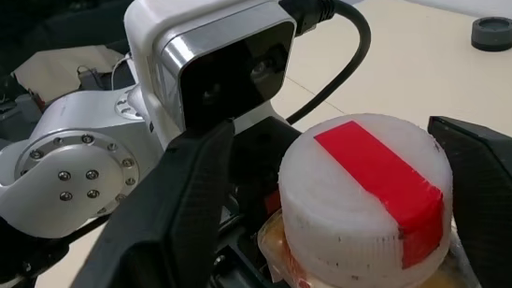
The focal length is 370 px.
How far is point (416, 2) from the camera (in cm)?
80.5
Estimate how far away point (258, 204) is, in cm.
13.7
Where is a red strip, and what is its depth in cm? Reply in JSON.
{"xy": [409, 198], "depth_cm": 7.8}
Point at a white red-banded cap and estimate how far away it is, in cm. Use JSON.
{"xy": [366, 180], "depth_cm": 8.0}
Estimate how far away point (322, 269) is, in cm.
8.5
